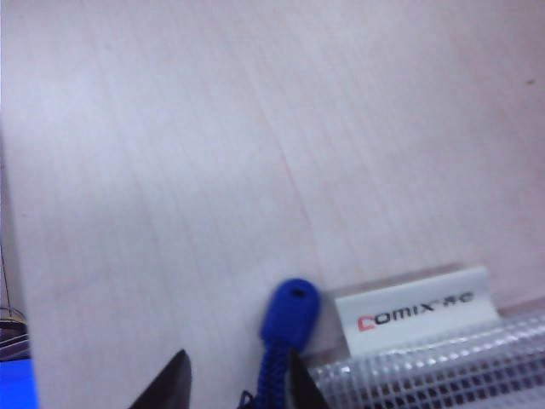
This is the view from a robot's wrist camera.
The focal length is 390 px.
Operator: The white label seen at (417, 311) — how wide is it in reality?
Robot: 17 mm
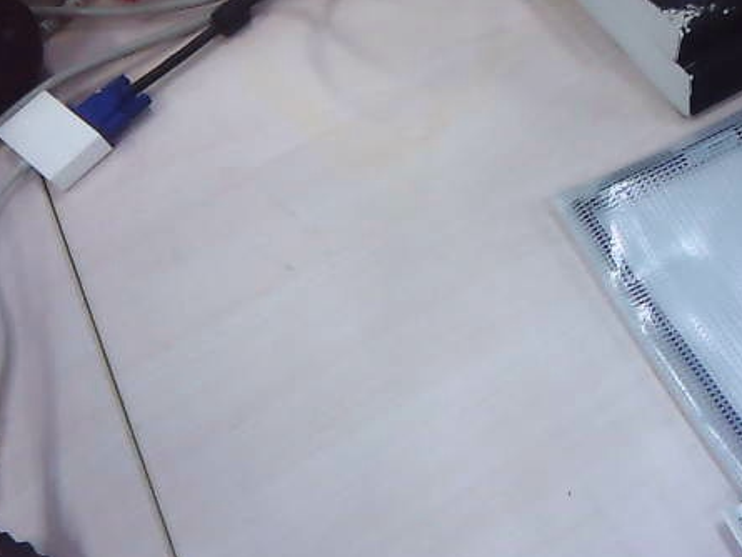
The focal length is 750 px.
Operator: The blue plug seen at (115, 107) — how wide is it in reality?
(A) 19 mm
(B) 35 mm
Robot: B
